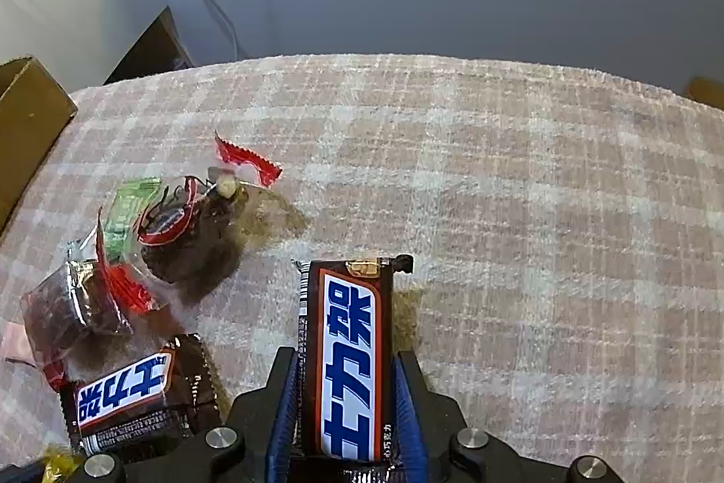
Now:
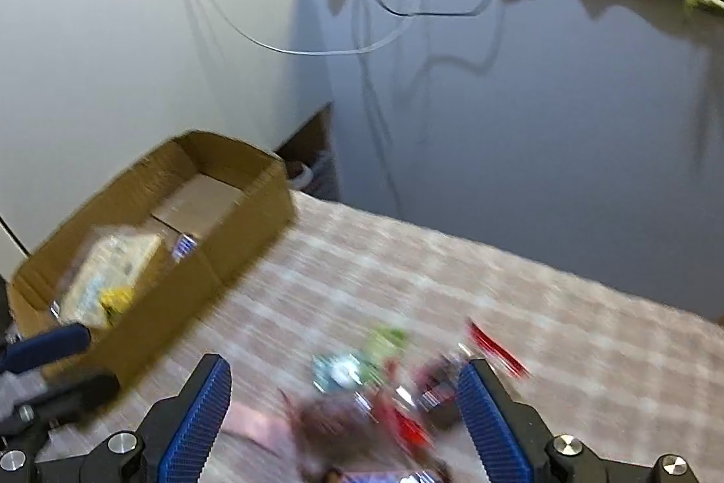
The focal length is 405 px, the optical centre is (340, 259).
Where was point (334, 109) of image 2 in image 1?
[172, 13]
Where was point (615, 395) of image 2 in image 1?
[475, 185]
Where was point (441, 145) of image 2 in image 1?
[288, 10]
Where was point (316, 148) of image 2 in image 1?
[170, 57]
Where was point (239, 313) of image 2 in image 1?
[21, 228]
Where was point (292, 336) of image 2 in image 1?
[58, 231]
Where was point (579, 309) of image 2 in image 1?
[395, 83]
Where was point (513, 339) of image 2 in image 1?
[293, 144]
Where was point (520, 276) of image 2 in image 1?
[307, 71]
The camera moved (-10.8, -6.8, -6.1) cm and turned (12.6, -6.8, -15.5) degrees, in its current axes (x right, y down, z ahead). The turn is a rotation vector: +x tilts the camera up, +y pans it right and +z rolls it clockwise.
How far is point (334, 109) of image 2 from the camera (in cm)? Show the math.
Same point in image 1: (172, 13)
Lens distortion: too large to triangulate
Depth by eye ≈ 81.1 cm
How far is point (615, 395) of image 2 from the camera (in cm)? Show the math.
Same point in image 1: (475, 185)
Lens distortion: too large to triangulate
Depth by eye ≈ 21.0 cm
